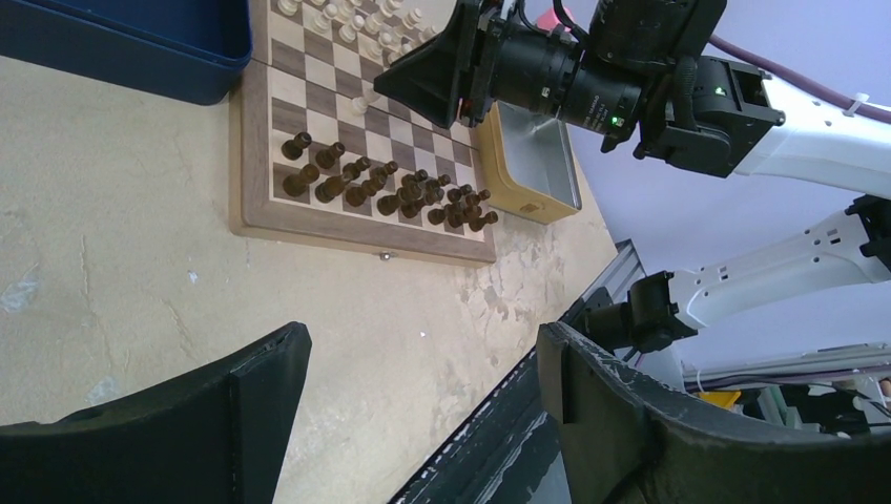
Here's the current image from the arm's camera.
(1) Give the lateral move that would center the gripper on the board @ (x=310, y=72). Roughly is fine.
Solution: Roughly 5 inches left for the board @ (x=310, y=72).
(2) Give me the fingertip distance to the blue tray @ (x=162, y=49). Roughly is fine.
Solution: 11 inches in a straight line.
(3) In the direction the gripper is pointing, how far off is the board @ (x=310, y=72)? Roughly is fine.
Solution: 12 inches from the fingertips.
